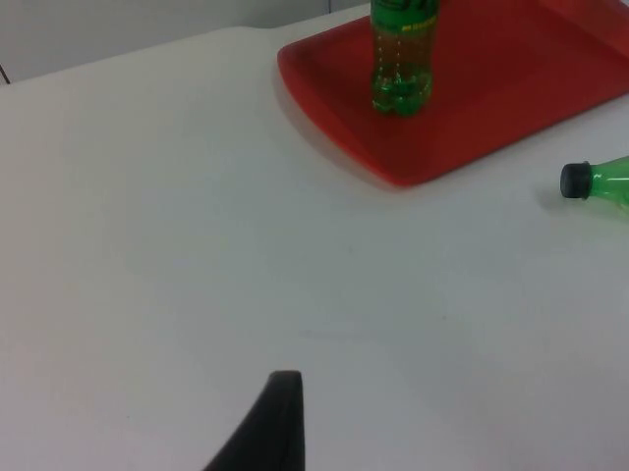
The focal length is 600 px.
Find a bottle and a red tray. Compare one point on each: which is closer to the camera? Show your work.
Bottle: at (403, 24), depth ~ 52.6 cm
Red tray: at (518, 69), depth ~ 65.3 cm
Compare the depths: 52.6 < 65.3
Closer to the camera: bottle
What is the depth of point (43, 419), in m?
0.42
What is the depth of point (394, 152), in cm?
57.3
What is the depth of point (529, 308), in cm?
46.4
